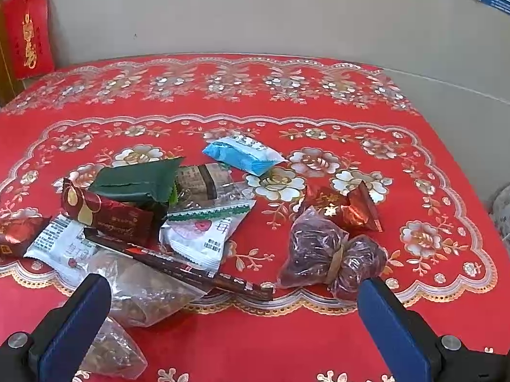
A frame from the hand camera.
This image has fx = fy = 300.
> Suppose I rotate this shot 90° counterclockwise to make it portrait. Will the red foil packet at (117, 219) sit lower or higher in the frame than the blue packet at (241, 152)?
lower
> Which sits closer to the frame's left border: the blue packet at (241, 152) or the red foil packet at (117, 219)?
the red foil packet
